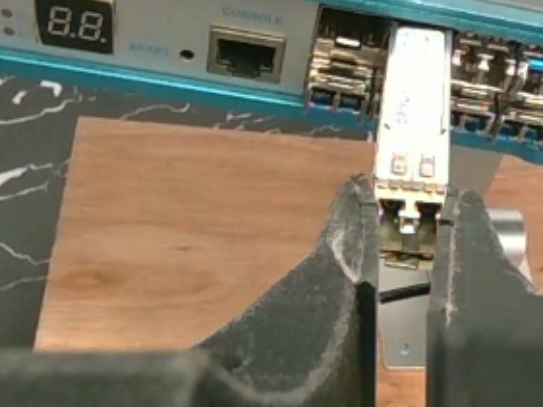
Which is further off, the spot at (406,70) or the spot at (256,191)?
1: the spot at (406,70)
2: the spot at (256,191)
2

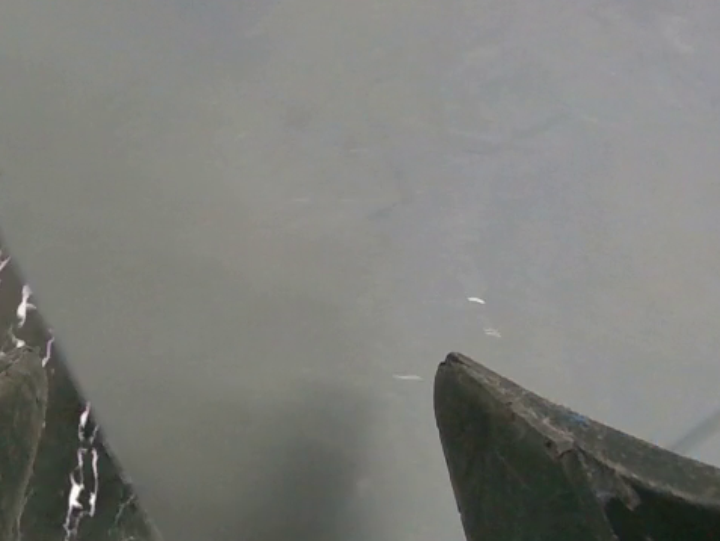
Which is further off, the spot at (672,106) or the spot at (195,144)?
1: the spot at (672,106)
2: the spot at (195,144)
1

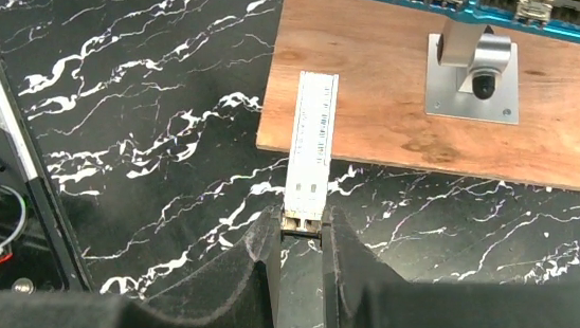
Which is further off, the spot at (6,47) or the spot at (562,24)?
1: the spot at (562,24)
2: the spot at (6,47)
2

